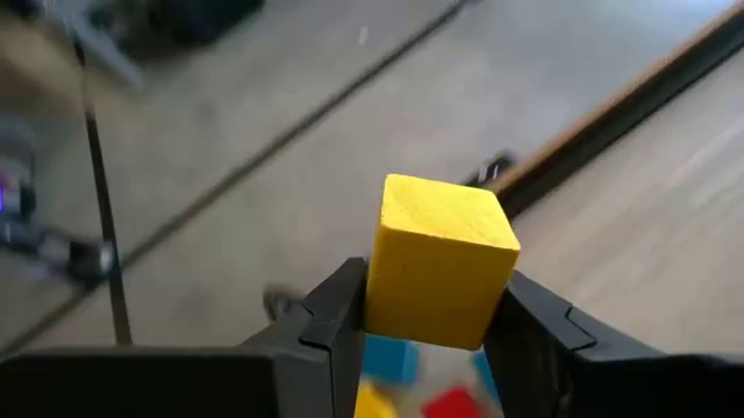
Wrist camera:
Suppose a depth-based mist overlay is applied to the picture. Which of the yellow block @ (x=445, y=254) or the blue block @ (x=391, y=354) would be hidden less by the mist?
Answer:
The yellow block.
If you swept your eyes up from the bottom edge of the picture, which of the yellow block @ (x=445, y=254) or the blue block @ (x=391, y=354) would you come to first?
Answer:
The blue block.
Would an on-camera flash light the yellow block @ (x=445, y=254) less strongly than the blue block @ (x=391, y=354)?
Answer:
No.
